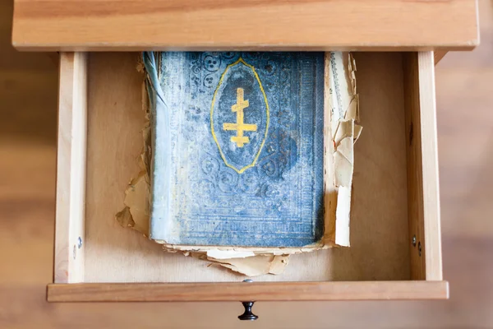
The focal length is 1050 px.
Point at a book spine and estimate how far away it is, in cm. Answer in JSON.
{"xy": [158, 150], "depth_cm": 90.6}
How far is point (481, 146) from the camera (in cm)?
105.5
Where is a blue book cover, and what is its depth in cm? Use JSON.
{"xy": [237, 147], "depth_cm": 91.9}
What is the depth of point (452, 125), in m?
1.060
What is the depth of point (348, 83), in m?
0.933
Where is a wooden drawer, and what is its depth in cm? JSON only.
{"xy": [311, 275], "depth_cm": 94.1}
